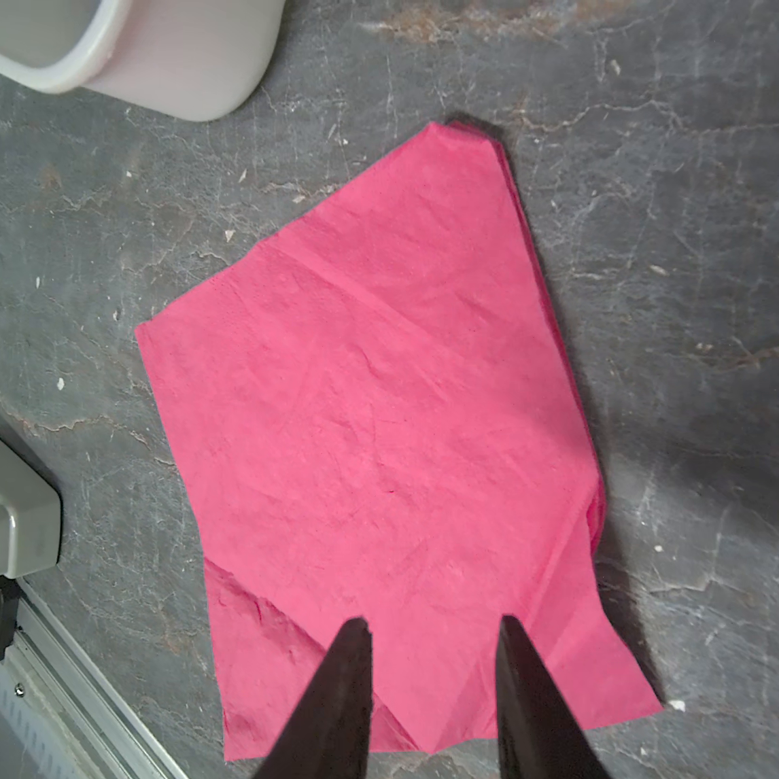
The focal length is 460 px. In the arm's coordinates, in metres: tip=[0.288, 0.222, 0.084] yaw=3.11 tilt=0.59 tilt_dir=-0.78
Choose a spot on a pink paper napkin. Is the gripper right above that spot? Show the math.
Pink paper napkin: at (359, 372)
Going straight down, the gripper lands at: (514, 533)
Gap right in the image ≈ -0.062 m
Gap up in the image ≈ 0.050 m
Image right, in the arm's axes = (cos(yaw), sin(yaw)) = (cos(3.11), sin(3.11)) = (-1.000, 0.032)
Image up, in the arm's axes = (-sin(yaw), cos(yaw)) = (-0.032, -1.000)
Move = gap right · image right + gap up · image up = -0.062 · (-1.000, 0.032) + 0.050 · (-0.032, -1.000) = (0.060, -0.052) m
Target = tip + move = (0.288, 0.222) + (0.060, -0.052) = (0.348, 0.170) m
Length of the move = √(0.060² + (-0.052)²) = 0.079 m
Lined up (within 0.02 m)? 0.079 ≥ 0.02, so no
